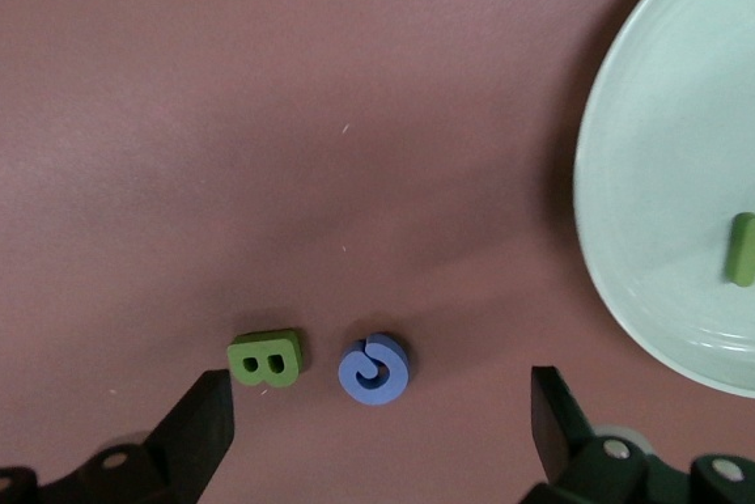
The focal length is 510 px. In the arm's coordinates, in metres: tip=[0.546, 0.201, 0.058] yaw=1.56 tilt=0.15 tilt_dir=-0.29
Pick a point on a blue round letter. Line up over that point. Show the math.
Blue round letter: pixel (373, 368)
Going straight down, the gripper lands at: (395, 289)
Error right in the image ≈ -0.010 m
Error up in the image ≈ -0.036 m
Image right, in the arm's axes = (cos(yaw), sin(yaw)) = (cos(1.56), sin(1.56)) = (0.011, 1.000)
Image up, in the arm's axes = (-sin(yaw), cos(yaw)) = (-1.000, 0.011)
Move = error right · image right + error up · image up = -0.010 · (0.011, 1.000) + (-0.036) · (-1.000, 0.011) = (0.036, -0.010) m
Goal = tip + move = (0.546, 0.201) + (0.036, -0.010) = (0.582, 0.191) m
Length of the move = √(0.036² + (-0.010)²) = 0.037 m
Lined up already (within 0.02 m)? 0.037 ≥ 0.02, so no
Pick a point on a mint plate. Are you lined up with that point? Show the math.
Mint plate: pixel (673, 110)
Going straight down, the gripper lands at: (395, 289)
Error right in the image ≈ 0.111 m
Error up in the image ≈ 0.078 m
Image right, in the arm's axes = (cos(yaw), sin(yaw)) = (cos(1.56), sin(1.56)) = (0.011, 1.000)
Image up, in the arm's axes = (-sin(yaw), cos(yaw)) = (-1.000, 0.011)
Move = error right · image right + error up · image up = 0.111 · (0.011, 1.000) + 0.078 · (-1.000, 0.011) = (-0.077, 0.112) m
Goal = tip + move = (0.546, 0.201) + (-0.077, 0.112) = (0.469, 0.313) m
Length of the move = √((-0.077)² + 0.112²) = 0.136 m
Lined up (within 0.02 m)? 0.136 ≥ 0.02, so no
